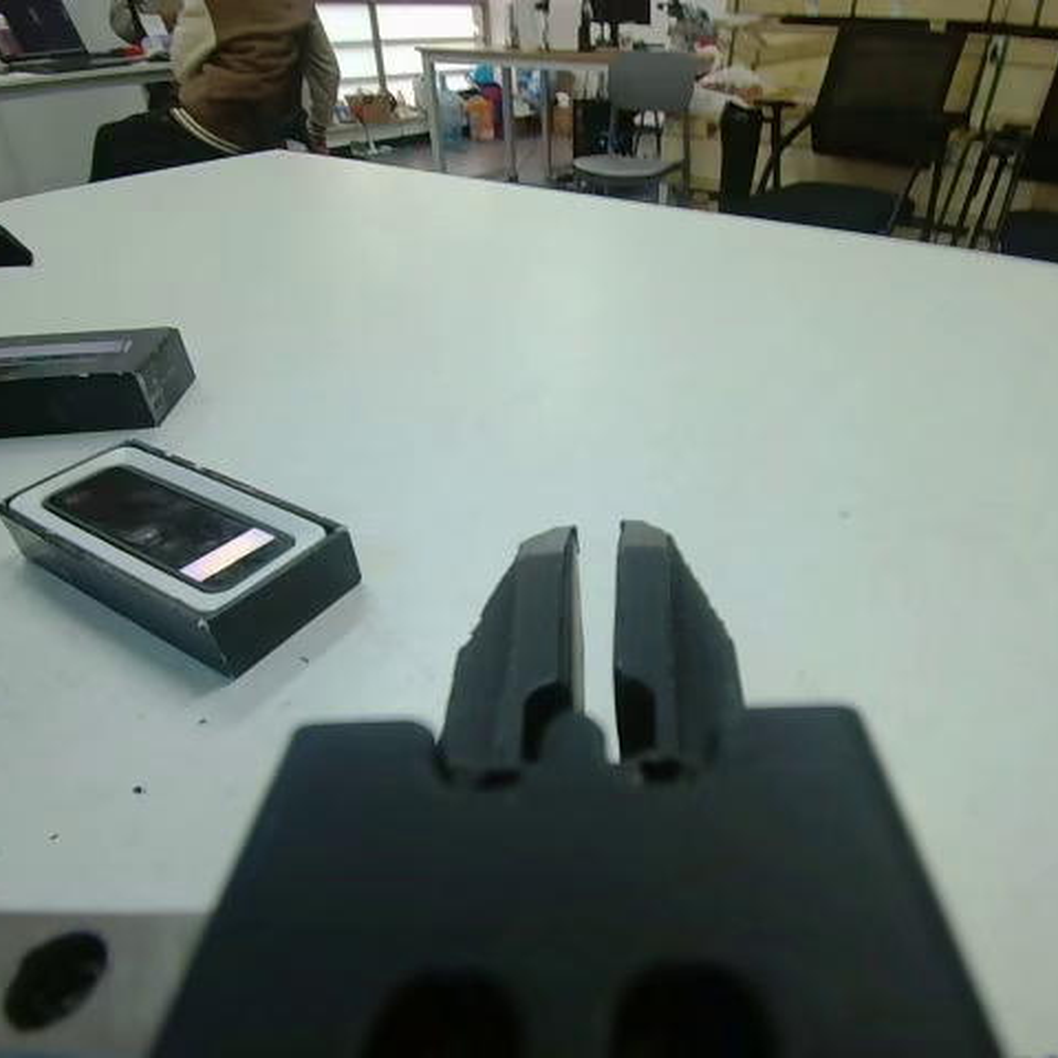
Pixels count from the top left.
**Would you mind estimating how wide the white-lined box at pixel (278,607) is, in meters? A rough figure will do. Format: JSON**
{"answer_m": 0.06}

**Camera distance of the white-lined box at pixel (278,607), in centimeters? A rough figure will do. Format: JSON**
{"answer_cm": 19}

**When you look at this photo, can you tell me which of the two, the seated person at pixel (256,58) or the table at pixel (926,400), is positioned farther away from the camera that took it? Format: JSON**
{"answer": "seated person"}

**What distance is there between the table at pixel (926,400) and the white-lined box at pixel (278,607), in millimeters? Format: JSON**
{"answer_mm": 332}

